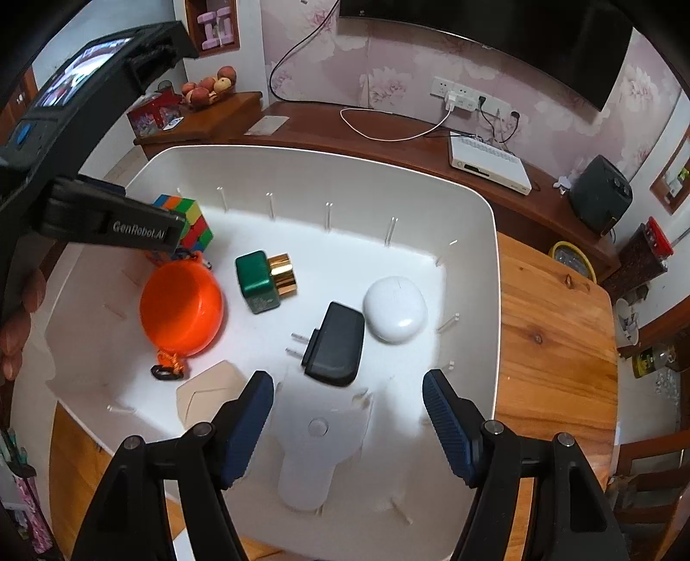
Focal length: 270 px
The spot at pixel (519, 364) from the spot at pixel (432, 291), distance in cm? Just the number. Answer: 10.9
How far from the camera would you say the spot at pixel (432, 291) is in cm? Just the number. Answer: 22.9
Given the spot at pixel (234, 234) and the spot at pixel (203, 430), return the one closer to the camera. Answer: spot at pixel (203, 430)
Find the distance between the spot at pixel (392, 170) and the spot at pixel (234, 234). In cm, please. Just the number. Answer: 16.3
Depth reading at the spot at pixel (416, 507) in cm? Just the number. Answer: 13.0
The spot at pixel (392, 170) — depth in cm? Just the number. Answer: 17.6
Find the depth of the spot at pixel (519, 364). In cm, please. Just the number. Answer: 20.5
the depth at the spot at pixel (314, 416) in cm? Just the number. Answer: 13.6
